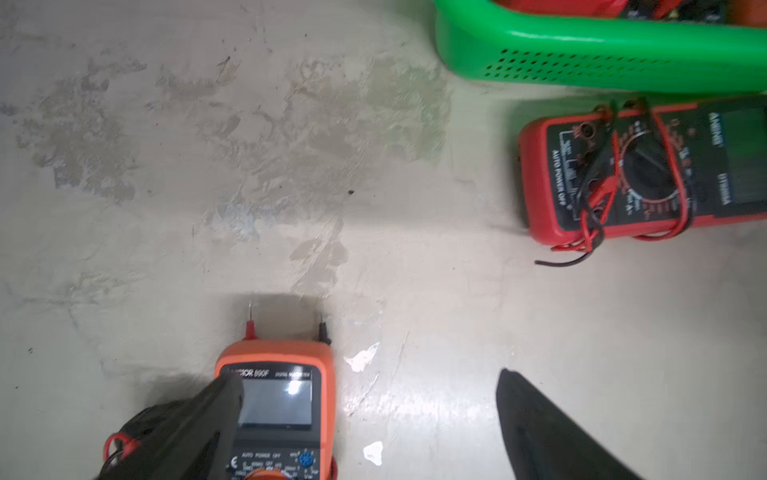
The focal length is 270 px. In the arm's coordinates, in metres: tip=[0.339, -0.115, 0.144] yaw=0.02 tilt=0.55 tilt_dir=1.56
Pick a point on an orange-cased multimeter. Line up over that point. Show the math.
Orange-cased multimeter: pixel (283, 439)
Going straight down, the gripper lands at: (368, 312)
Gap right in the picture ~ -0.055 m
Gap up in the picture ~ -0.069 m
Picture right, in the arm's axes = (cos(yaw), sin(yaw)) = (cos(0.02), sin(0.02)) = (1.000, 0.020)
Picture up, in the arm's axes = (-sin(yaw), cos(yaw)) = (-0.020, 1.000)
Move = gap right * picture right + gap up * picture up = -0.055 * (1.000, 0.020) + (-0.069) * (-0.020, 1.000) = (-0.054, -0.070) m
Goal = tip + move = (0.339, -0.115) + (-0.054, -0.070) = (0.285, -0.185) m
Distance to move = sqrt((-0.054)**2 + (-0.070)**2) = 0.088 m
Lined up already (within 0.02 m)? 0.088 >= 0.02, so no
